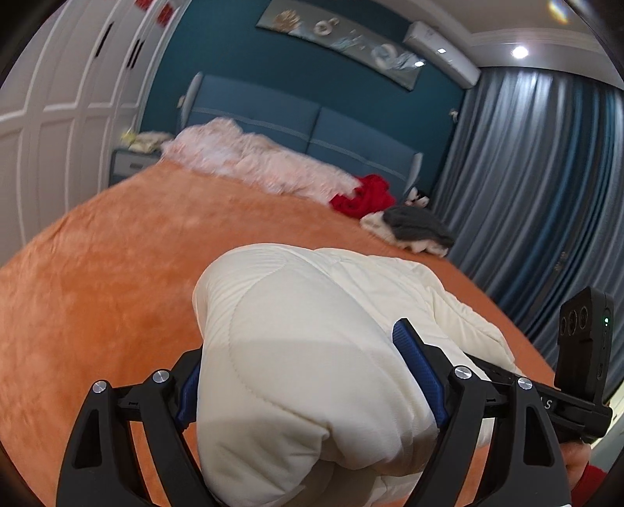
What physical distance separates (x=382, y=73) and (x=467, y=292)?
188.3cm

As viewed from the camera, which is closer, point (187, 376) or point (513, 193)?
point (187, 376)

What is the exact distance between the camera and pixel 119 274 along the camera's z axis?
339 millimetres

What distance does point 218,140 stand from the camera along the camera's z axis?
1.178 metres

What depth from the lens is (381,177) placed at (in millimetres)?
1685

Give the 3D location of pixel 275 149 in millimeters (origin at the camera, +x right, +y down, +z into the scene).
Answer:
(-232, -689, 1366)

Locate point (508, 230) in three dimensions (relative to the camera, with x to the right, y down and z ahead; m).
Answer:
(1.440, -0.232, 1.348)

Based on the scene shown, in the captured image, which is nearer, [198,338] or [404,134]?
[198,338]

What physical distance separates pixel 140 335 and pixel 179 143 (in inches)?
50.36

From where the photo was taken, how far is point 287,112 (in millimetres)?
1518

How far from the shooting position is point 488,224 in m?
1.527

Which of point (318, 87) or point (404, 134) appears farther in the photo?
point (404, 134)

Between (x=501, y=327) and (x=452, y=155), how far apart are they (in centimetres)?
192.5

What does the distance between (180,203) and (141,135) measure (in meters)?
1.256

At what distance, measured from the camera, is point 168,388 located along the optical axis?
65 millimetres

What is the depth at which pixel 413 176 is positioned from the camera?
1.894 m

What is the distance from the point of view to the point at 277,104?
147.9cm

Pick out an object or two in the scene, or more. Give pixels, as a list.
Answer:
- orange bed [98, 273]
